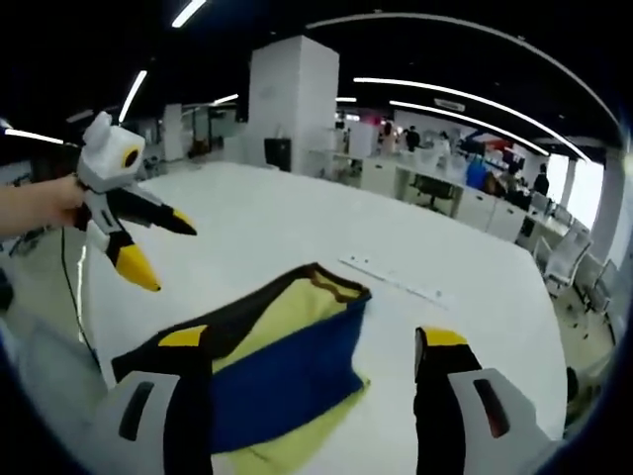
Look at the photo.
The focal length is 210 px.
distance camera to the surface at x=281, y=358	0.252 m
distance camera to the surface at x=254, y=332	0.285 m
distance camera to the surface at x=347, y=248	0.562 m
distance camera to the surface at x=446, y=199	2.573 m
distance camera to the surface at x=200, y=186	1.041 m
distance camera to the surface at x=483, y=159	4.136 m
